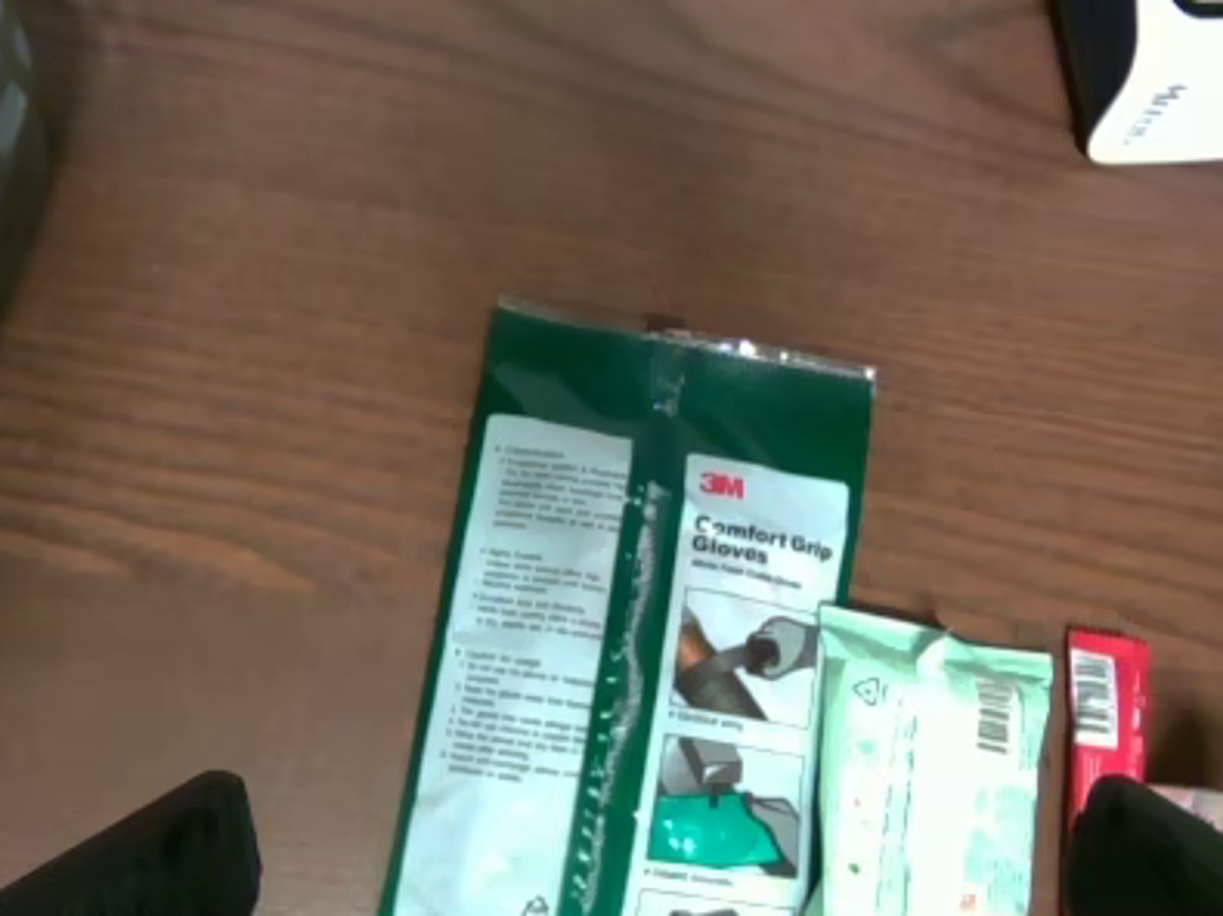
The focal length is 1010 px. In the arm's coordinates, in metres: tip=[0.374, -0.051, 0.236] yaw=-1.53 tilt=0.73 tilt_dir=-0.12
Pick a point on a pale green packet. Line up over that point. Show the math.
Pale green packet: pixel (933, 710)
Spot straight below the gripper: (541, 769)
Offset right in the image: about 0.126 m
Offset up in the image: about 0.020 m
Image right, in the arm's axes = (cos(yaw), sin(yaw)) = (cos(-1.53), sin(-1.53)) = (0.041, -0.999)
Image up, in the arm's axes = (-sin(yaw), cos(yaw)) = (0.999, 0.041)
Move = offset right * image right + offset up * image up = 0.126 * (0.041, -0.999) + 0.020 * (0.999, 0.041) = (0.025, -0.125) m
Goal = tip + move = (0.374, -0.051) + (0.025, -0.125) = (0.399, -0.176) m
Length of the move = sqrt(0.025^2 + (-0.125)^2) = 0.127 m
Lined up to begin with (within 0.02 m)? 0.127 >= 0.02, so no
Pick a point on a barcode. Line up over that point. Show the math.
Barcode: pixel (1097, 707)
Spot straight below the gripper: (541, 769)
Offset right in the image: about 0.191 m
Offset up in the image: about 0.022 m
Image right, in the arm's axes = (cos(yaw), sin(yaw)) = (cos(-1.53), sin(-1.53)) = (0.041, -0.999)
Image up, in the arm's axes = (-sin(yaw), cos(yaw)) = (0.999, 0.041)
Move = offset right * image right + offset up * image up = 0.191 * (0.041, -0.999) + 0.022 * (0.999, 0.041) = (0.030, -0.190) m
Goal = tip + move = (0.374, -0.051) + (0.030, -0.190) = (0.404, -0.241) m
Length of the move = sqrt(0.030^2 + (-0.190)^2) = 0.192 m
Lined up to begin with (within 0.02 m)? 0.192 >= 0.02, so no
